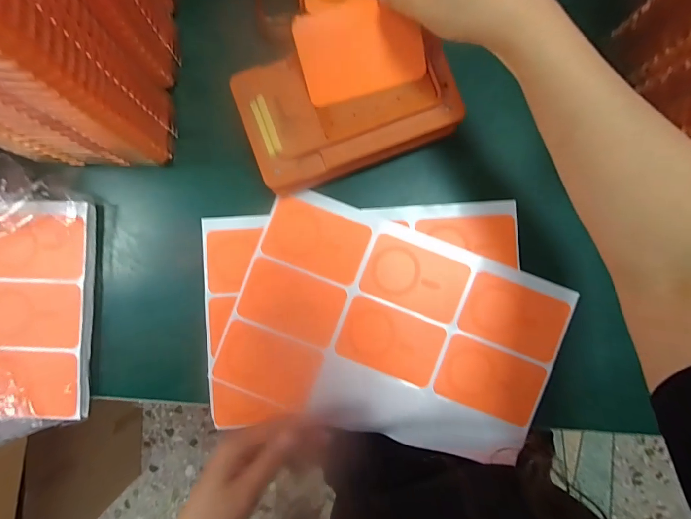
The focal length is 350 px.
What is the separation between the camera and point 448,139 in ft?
1.352

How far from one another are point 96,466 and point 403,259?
108.3 centimetres

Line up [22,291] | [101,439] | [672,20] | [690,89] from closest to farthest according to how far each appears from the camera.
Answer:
1. [690,89]
2. [672,20]
3. [22,291]
4. [101,439]

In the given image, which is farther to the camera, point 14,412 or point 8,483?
point 8,483

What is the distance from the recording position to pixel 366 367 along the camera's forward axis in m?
0.394

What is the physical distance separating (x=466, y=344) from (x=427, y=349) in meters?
0.044

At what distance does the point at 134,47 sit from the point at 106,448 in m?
1.095

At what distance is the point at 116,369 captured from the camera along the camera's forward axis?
412mm

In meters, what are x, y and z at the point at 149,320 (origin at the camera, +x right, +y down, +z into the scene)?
(-0.247, 0.077, 0.446)

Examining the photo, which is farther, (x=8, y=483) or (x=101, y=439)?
(x=101, y=439)

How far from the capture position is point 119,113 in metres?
0.302

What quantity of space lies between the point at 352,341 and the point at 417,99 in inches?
10.02

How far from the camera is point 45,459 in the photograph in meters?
0.769

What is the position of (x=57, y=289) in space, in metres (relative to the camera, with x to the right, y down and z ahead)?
(-0.305, 0.032, 0.377)

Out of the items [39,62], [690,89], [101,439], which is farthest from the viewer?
[101,439]

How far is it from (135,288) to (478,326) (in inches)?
16.13

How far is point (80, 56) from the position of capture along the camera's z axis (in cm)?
24.6

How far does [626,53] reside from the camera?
36.1 centimetres

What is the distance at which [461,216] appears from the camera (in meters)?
0.402

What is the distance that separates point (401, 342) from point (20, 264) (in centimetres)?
42.5

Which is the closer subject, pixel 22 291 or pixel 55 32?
pixel 55 32

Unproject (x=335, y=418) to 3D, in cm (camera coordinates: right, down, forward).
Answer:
(-1.1, 16.8, 37.7)

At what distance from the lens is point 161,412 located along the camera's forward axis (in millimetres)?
1166
